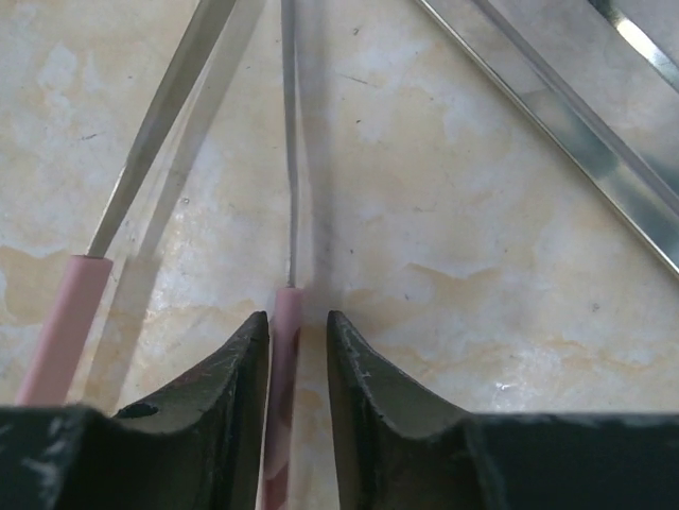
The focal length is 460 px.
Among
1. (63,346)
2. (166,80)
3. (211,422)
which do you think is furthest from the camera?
(166,80)

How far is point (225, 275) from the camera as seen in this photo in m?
0.156

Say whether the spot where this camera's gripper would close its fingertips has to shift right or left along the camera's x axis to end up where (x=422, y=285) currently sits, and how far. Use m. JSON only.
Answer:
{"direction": "right", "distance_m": 0.040}

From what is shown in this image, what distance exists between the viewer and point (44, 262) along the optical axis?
0.529ft

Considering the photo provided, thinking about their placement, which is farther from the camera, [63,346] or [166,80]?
[166,80]

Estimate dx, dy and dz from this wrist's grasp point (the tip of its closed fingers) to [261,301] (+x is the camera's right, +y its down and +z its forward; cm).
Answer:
(-1.3, -0.6, 0.7)

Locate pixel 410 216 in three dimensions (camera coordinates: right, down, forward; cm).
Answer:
(2.3, -1.3, 15.1)

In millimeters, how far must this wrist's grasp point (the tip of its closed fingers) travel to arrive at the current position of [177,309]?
44

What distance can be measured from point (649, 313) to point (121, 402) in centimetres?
17.7

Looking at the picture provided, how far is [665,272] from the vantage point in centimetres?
14.5

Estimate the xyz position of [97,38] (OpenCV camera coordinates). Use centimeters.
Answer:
(-8.8, -7.8, 16.0)

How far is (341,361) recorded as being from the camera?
112 millimetres

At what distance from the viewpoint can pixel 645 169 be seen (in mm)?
144

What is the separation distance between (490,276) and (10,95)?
0.604 feet

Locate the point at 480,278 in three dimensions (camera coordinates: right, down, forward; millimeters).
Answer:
(45, 8, 149)

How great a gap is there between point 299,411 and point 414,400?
82 millimetres

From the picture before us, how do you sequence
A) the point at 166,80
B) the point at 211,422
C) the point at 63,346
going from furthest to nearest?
the point at 166,80
the point at 63,346
the point at 211,422

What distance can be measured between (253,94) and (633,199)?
0.408ft

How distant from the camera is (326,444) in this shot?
153 millimetres

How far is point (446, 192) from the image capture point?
15.0cm

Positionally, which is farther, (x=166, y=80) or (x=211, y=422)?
(x=166, y=80)

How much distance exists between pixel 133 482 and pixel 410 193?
0.411 ft

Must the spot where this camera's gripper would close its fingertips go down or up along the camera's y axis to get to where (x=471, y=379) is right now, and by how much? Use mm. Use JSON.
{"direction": "down", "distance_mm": 18}

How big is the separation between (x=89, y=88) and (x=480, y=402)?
0.568 ft

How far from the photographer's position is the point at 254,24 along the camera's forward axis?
0.511ft

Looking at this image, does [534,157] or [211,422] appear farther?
[534,157]

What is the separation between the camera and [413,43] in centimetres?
15.2
